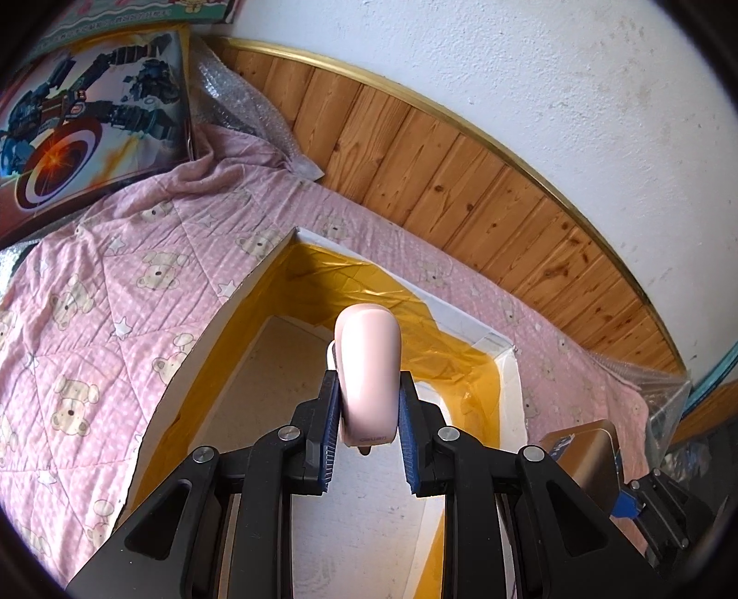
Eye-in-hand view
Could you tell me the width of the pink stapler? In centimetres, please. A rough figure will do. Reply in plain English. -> To grasp the pink stapler, the gripper must open about 2 cm.
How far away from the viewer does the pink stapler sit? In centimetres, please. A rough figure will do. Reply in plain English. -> The camera sees the pink stapler at a depth of 10 cm.
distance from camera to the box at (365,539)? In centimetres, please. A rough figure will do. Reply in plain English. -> Measured from the camera, the box at (365,539) is 19 cm away.
